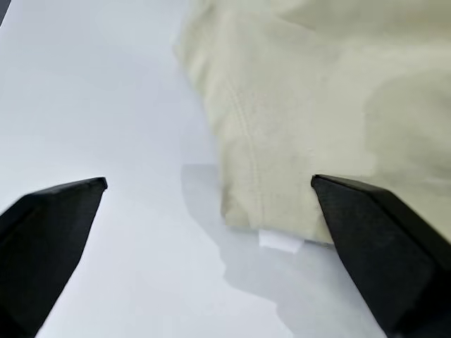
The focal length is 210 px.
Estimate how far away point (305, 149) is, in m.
0.105
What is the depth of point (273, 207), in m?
0.101
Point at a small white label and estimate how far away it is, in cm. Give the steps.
Location: (280, 242)
Endpoints: (259, 237), (301, 246)
Span in pixels = √((301 − 259)² + (246 − 237)²) = 43 px
True span ≈ 2.3 cm
Distance = focal length × true span / span in pixels = 210 × 2.3 / 43 = 11.2 cm
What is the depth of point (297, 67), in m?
0.115
